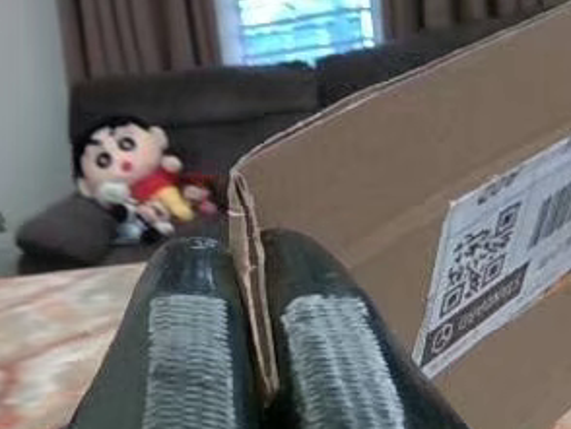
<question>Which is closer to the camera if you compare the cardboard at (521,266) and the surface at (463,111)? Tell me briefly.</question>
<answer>The surface at (463,111) is nearer the lens.</answer>
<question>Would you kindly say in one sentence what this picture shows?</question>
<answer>A gripper holds a labelled piece of brown cardboard in a living room with a plush doll on a dark sofa behind it.</answer>
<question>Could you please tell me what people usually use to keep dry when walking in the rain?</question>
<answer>An umbrella or raincoat</answer>
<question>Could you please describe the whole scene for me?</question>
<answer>Two dark gripper fingers with pale ribbed pads are holding the edge of a brown cardboard piece that has a white printed label with a QR code. Behind it, a plush character doll with black hair, a red top and yellow shorts sits on a dark sofa. There are brown curtains and a bright window at the back.</answer>
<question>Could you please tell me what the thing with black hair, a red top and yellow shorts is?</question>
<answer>A plush character doll</answer>
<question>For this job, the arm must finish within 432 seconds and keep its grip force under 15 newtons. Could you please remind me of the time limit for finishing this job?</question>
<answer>The job must be finished within 432 seconds.</answer>
